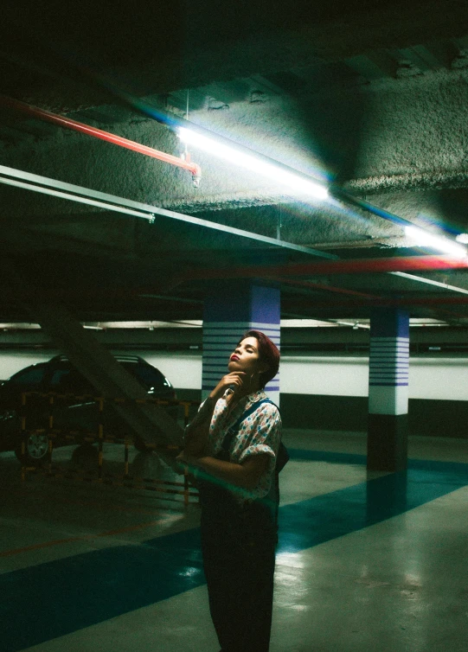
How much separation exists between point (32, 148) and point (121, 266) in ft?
20.1

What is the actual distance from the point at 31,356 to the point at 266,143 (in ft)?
74.7

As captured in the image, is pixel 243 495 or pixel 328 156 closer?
pixel 243 495

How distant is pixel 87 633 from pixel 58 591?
3.62 feet

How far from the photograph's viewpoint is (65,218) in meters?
7.75

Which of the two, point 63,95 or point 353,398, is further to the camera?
point 353,398

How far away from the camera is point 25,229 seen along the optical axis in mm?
8281

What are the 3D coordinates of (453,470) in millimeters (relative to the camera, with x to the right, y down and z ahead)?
(4281, 2823, 14125)

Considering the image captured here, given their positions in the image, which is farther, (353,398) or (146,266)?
(353,398)

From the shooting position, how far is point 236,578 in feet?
10.6

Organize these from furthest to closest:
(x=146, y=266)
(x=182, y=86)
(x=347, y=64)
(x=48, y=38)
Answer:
(x=146, y=266)
(x=347, y=64)
(x=182, y=86)
(x=48, y=38)

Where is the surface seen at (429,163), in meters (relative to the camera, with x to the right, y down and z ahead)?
(1.27, -1.06, 4.70)

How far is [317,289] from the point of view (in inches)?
466

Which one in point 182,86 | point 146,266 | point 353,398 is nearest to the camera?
point 182,86

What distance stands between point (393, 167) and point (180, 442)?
692 centimetres

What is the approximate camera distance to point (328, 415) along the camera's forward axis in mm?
21969

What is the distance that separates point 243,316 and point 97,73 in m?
7.50

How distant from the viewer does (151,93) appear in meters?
3.55

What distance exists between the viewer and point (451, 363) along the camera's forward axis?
20422 mm

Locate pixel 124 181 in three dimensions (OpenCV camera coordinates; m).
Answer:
(-0.90, -1.19, 5.97)

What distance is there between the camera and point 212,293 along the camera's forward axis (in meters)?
10.8

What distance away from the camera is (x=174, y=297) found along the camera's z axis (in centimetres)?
1352

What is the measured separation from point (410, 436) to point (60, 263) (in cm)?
1262
